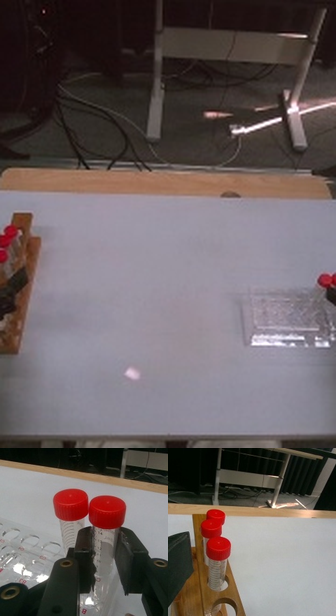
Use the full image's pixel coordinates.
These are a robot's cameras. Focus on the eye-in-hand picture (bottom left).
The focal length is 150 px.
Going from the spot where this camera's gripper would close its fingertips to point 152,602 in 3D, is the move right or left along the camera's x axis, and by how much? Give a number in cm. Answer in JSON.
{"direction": "right", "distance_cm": 1.8}

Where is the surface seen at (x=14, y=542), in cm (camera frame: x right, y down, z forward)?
(-6.5, 1.0, 14.5)

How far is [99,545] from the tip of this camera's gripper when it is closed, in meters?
0.033

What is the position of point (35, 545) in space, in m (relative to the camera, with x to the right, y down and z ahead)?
(-0.044, 0.013, 0.141)

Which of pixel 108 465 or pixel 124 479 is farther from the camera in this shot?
pixel 108 465

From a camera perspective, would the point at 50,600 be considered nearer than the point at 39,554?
Yes

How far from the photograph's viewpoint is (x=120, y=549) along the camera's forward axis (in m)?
0.086

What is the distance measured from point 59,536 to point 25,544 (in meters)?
0.107

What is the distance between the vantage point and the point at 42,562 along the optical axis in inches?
5.06

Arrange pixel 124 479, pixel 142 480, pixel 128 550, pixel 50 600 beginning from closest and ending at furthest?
pixel 50 600, pixel 128 550, pixel 124 479, pixel 142 480

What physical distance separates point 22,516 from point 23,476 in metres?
0.204

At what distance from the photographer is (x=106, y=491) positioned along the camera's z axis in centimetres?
36.3

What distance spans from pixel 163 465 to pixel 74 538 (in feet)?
5.525

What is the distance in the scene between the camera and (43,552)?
0.444 feet

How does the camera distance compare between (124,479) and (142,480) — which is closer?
(124,479)

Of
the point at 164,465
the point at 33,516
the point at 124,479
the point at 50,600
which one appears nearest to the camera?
the point at 50,600

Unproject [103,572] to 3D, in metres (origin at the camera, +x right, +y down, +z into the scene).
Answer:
(0.012, 0.025, 0.094)

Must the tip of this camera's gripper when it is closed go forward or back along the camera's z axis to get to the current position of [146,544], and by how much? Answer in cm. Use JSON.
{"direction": "forward", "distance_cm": 11.9}

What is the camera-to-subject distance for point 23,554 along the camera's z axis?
134 mm

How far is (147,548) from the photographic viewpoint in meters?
0.224

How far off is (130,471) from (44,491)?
6.243 feet

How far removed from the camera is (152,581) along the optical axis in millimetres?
62

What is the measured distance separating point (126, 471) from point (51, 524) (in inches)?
78.07

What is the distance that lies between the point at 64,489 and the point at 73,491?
0.314m

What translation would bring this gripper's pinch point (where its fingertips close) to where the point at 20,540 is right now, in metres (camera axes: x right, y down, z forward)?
(-0.073, 0.002, 0.034)

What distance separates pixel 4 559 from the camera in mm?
131

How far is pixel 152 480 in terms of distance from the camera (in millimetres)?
1805
